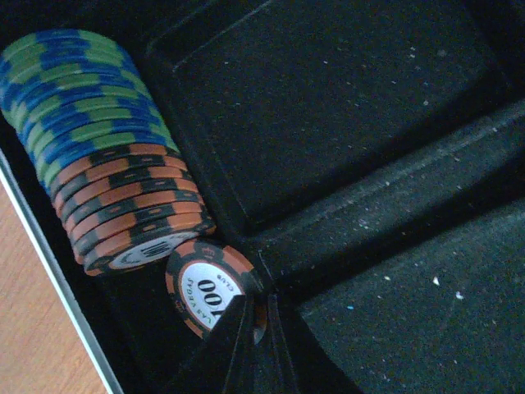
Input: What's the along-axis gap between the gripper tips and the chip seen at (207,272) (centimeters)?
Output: Roughly 1.0cm
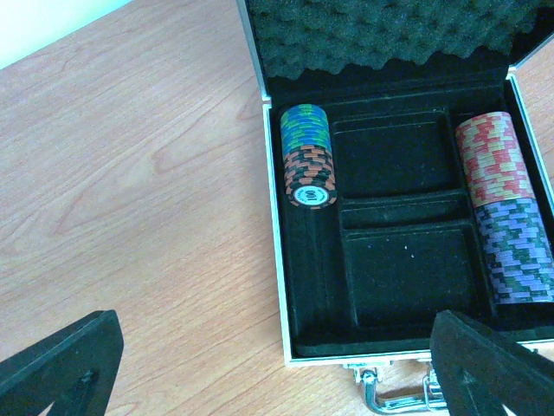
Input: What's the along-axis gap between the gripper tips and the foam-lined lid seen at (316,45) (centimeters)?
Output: Roughly 19.1cm
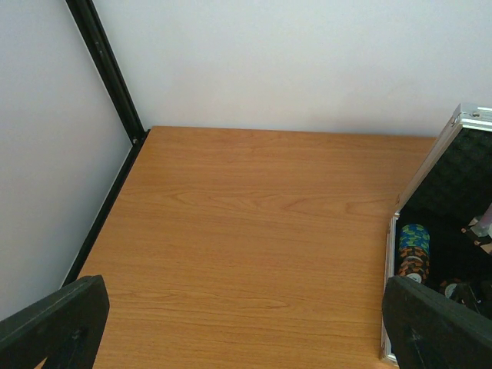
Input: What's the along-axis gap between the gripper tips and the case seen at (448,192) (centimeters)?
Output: Roughly 28.2cm
